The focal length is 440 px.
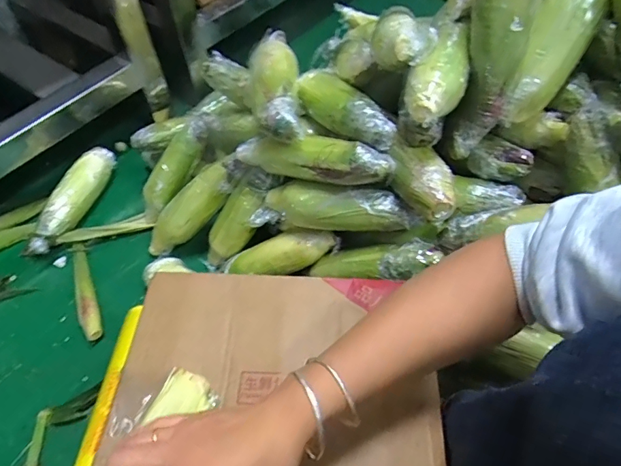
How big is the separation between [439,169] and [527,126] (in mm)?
115

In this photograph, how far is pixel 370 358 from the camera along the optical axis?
320 mm

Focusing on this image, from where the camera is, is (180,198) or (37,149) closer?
(180,198)

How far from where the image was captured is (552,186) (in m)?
0.55

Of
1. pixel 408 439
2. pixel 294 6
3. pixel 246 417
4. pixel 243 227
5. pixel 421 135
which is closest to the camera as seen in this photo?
pixel 246 417

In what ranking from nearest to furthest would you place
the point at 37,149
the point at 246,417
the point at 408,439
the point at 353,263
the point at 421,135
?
1. the point at 246,417
2. the point at 408,439
3. the point at 421,135
4. the point at 353,263
5. the point at 37,149

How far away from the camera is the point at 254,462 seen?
29.0 centimetres

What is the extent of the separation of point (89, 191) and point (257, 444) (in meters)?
0.65

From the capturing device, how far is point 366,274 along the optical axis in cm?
56.9

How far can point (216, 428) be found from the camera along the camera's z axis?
0.31m

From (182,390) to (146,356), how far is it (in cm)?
7.5

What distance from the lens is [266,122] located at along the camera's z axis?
0.54 meters

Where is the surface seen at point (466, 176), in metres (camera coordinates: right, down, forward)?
(0.197, -0.072, 0.560)

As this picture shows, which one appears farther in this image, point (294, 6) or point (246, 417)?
point (294, 6)

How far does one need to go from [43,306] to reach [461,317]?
66.5cm

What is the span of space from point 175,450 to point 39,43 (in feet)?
3.73

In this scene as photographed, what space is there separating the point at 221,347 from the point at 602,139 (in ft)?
1.48

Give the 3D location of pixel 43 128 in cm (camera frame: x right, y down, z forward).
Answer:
(-52.1, -20.4, 86.4)

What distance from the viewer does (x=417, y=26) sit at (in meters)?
0.50

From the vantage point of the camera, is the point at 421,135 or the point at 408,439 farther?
the point at 421,135

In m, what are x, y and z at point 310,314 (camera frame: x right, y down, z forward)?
(0.000, 0.084, 0.457)

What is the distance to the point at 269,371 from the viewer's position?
0.42 m

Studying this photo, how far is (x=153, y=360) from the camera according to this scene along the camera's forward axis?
0.43 metres
